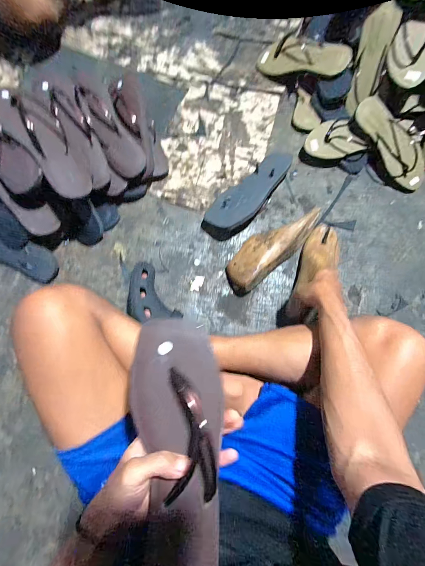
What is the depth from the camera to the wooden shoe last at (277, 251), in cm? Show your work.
Edges: (229, 285), (318, 208)
Real size across the line of sight: about 26.2 cm
Size in pixels = sqrt((318 - 229)^2 + (285 - 208)^2) = 118 px
Focal length: about 270 px
Depth = focal length * real size / size in pixels = 270 * 26.2 / 118 = 59.9 cm
